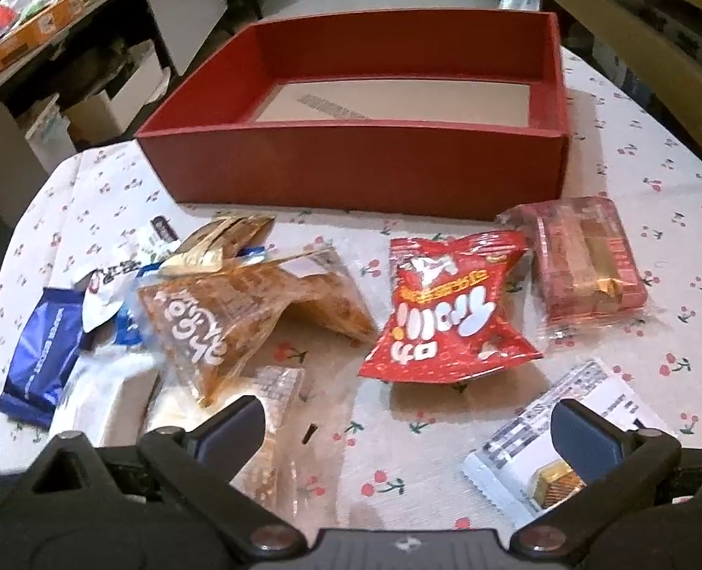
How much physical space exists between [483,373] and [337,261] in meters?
0.10

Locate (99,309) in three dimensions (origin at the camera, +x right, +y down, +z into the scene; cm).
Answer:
(-17.2, 1.5, 27.6)

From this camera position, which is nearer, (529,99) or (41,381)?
(41,381)

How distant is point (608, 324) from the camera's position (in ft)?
0.69

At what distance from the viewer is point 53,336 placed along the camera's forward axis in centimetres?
27.3

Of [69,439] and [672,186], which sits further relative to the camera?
[672,186]

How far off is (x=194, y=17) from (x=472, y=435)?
1353mm

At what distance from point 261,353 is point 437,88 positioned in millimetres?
275

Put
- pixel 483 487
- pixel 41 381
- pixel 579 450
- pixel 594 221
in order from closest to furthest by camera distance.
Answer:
pixel 579 450 → pixel 483 487 → pixel 594 221 → pixel 41 381

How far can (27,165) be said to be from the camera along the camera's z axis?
1.657 ft

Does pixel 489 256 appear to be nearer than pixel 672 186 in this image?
Yes

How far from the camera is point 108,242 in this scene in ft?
1.11

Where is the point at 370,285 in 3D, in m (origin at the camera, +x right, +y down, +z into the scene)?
(0.011, 0.000, 0.259)

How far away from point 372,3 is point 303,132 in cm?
147.2

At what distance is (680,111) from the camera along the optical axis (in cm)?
31.4

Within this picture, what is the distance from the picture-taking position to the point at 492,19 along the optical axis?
12.74 inches

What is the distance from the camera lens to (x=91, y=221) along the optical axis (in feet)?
1.20

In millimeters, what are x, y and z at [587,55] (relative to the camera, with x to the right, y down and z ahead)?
(417, -427, 676)

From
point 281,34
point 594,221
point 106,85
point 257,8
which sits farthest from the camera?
point 257,8

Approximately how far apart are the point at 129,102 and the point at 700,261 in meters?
0.98

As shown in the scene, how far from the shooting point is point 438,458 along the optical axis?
19.4cm

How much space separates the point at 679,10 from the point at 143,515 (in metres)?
0.56

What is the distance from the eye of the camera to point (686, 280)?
21.6cm
